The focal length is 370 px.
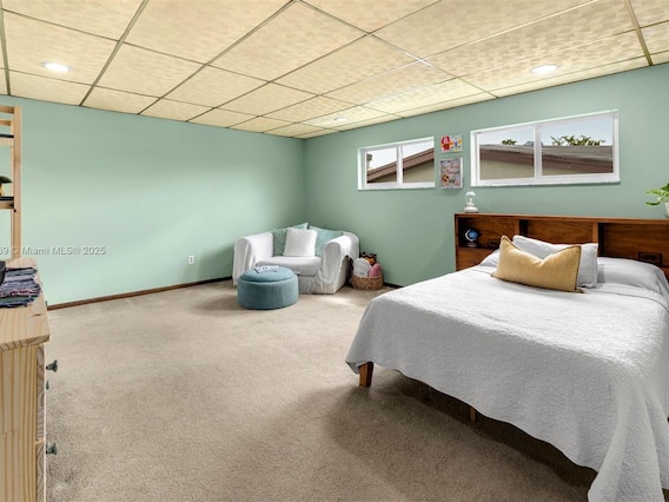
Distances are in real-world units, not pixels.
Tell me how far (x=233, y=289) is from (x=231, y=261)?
0.73 m

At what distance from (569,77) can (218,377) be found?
388 centimetres

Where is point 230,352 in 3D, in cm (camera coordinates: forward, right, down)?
(304, -86, 84)

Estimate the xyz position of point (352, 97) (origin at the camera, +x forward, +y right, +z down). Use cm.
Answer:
(387, 19, -161)

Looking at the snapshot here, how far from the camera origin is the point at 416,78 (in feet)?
10.9

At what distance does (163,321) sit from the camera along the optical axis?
3840 mm

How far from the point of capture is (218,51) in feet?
8.78

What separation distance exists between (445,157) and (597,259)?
2.10m

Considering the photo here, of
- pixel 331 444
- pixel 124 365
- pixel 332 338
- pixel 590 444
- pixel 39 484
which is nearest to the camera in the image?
pixel 39 484

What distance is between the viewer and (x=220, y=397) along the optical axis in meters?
2.35

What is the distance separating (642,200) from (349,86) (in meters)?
2.75

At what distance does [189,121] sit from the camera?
5.12 metres

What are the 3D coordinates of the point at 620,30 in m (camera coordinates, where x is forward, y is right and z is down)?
(2.38, 1.83, -1.42)

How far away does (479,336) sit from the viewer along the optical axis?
6.06 feet

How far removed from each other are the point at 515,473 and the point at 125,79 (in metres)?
4.05

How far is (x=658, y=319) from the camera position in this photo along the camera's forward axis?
6.46ft

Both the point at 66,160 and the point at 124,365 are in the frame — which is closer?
the point at 124,365

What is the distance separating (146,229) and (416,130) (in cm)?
380

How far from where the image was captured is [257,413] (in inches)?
85.8

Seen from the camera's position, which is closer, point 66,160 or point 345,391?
point 345,391

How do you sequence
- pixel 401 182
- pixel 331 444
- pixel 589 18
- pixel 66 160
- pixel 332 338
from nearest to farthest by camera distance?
1. pixel 331 444
2. pixel 589 18
3. pixel 332 338
4. pixel 66 160
5. pixel 401 182

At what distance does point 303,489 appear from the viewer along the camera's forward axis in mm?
1590

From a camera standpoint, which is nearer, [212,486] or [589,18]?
[212,486]
